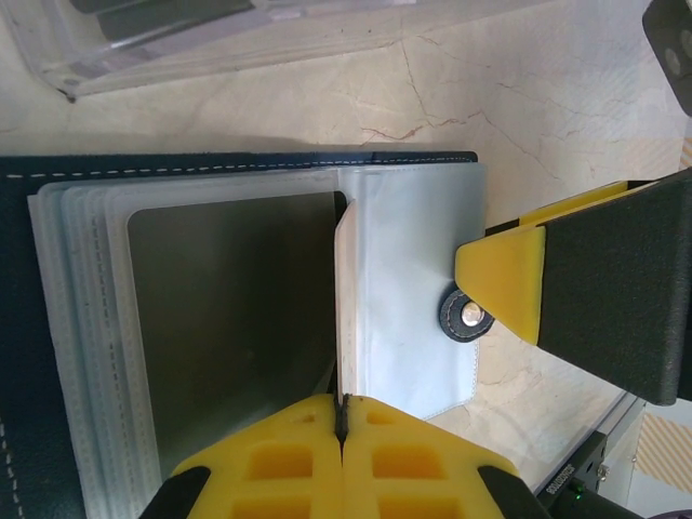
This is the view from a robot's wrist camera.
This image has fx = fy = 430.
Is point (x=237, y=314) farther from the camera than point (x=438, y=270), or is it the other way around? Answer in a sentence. The more distant is point (x=438, y=270).
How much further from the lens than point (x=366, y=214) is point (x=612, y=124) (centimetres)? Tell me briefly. Looks like 15.2 cm.
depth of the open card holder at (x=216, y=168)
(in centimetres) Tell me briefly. Looks like 9.9 cm.
